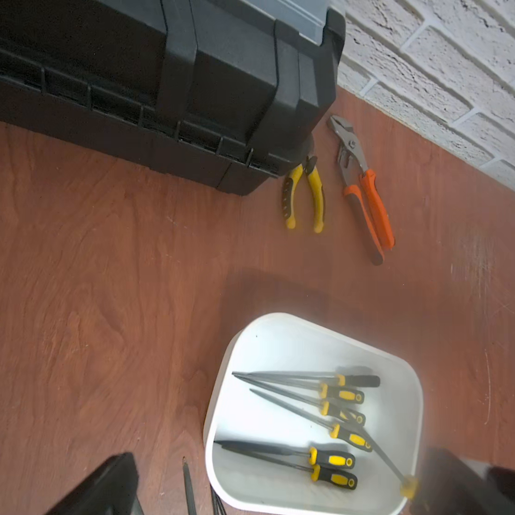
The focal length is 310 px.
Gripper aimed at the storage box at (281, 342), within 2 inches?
No.

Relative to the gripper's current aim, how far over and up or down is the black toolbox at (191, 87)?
Left 2.4 inches; up 4.1 inches.

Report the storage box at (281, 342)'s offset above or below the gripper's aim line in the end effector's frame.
Down 5.3 inches.

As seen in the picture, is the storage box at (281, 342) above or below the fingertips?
Above.

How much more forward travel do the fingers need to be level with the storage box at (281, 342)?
Roughly 9.4 inches.

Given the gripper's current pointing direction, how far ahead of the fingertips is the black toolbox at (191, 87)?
Roughly 7.3 inches.

